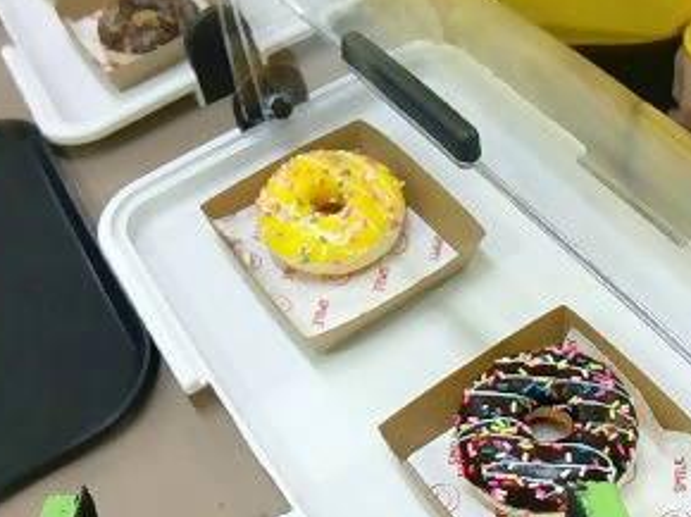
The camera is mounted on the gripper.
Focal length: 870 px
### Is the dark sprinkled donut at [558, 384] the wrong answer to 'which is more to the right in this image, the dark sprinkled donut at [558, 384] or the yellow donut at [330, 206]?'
no

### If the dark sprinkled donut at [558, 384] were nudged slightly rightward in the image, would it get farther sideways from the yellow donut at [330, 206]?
yes

